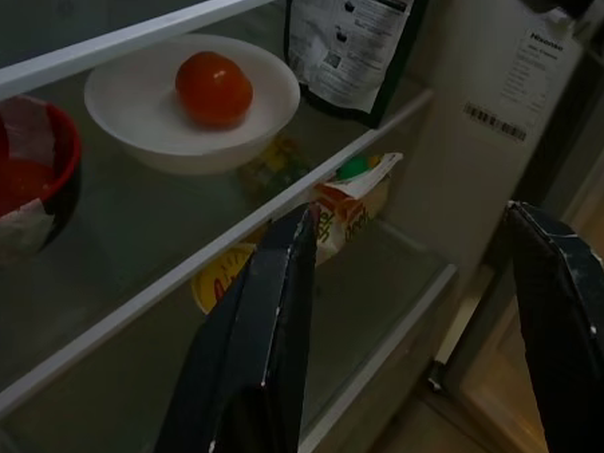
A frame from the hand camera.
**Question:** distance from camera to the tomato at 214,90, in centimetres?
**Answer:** Roughly 43.2 cm.

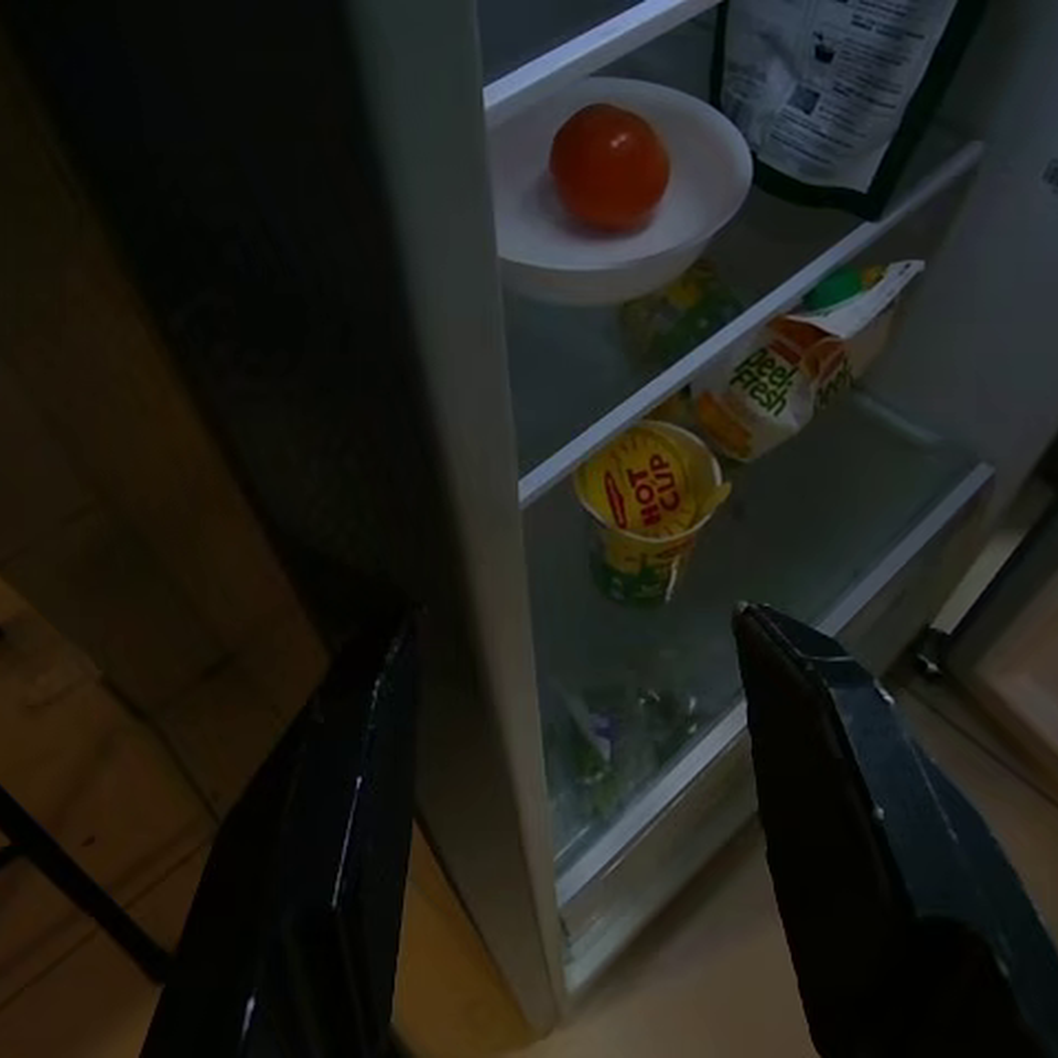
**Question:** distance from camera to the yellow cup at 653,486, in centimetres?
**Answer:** Roughly 57.3 cm.

